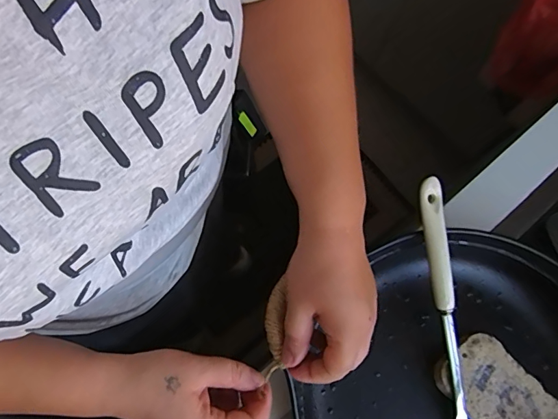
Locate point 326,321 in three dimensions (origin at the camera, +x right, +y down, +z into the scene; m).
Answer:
(0.035, 0.084, 0.332)

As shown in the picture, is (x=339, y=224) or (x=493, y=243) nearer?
(x=339, y=224)

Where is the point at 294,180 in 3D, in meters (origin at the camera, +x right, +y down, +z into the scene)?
(0.010, -0.021, 0.354)

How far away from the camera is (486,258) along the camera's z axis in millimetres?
480

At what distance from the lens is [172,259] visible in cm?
40.5

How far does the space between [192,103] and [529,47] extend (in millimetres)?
707

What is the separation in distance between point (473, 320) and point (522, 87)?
0.419 meters

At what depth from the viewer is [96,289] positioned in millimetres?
261

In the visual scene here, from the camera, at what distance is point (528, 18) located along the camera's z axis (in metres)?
0.760

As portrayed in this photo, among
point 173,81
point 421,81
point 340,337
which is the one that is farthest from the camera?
point 421,81

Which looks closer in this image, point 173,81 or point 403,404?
point 173,81

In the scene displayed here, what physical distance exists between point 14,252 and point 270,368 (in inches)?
9.64

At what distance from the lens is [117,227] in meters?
0.222

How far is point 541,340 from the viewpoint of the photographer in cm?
48.2

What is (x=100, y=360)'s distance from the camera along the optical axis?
1.007ft

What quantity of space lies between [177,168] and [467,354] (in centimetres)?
37.2

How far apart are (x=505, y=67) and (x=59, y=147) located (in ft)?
2.485

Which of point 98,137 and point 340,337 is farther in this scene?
point 340,337

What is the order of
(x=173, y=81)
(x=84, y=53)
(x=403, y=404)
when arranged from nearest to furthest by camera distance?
(x=84, y=53) < (x=173, y=81) < (x=403, y=404)

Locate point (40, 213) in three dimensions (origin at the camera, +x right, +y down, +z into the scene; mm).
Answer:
(-105, 2, 187)

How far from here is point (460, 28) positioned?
1.076 metres

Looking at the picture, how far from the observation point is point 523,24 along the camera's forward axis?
0.760 meters

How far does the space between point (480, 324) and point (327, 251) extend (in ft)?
0.882
